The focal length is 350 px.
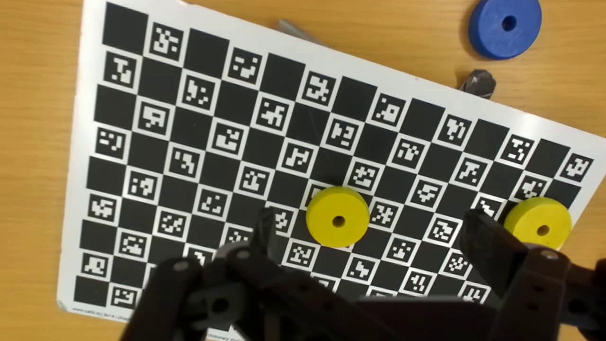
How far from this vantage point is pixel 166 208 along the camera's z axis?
205 millimetres

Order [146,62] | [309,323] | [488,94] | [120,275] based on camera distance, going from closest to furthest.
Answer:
1. [309,323]
2. [146,62]
3. [488,94]
4. [120,275]

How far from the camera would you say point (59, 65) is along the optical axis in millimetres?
191

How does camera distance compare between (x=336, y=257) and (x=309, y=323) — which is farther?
(x=336, y=257)

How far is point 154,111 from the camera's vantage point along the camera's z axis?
18.6 cm

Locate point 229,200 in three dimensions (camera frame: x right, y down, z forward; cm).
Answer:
(-4.4, 1.6, 20.5)

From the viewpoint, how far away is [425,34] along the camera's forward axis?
199 millimetres

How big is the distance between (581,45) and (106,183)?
0.288 meters

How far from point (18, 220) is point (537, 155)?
313 mm

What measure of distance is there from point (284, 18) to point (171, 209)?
128mm

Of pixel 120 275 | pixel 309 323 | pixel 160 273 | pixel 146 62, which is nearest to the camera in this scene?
pixel 309 323

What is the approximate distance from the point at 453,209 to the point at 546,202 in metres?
0.052

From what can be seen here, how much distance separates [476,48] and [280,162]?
0.427 ft

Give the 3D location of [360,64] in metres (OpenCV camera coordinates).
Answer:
(0.029, -0.056, 0.181)

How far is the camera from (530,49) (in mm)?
204

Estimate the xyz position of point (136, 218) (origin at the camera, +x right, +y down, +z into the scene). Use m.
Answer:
(-0.099, 0.027, 0.206)

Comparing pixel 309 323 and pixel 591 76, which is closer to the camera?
pixel 309 323

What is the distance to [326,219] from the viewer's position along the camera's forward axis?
0.202 m

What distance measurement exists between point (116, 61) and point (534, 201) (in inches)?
9.68

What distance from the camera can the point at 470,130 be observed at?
0.196 metres

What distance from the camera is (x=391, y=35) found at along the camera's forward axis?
0.198m

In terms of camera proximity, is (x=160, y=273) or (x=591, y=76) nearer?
(x=160, y=273)

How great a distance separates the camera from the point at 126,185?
0.199 m
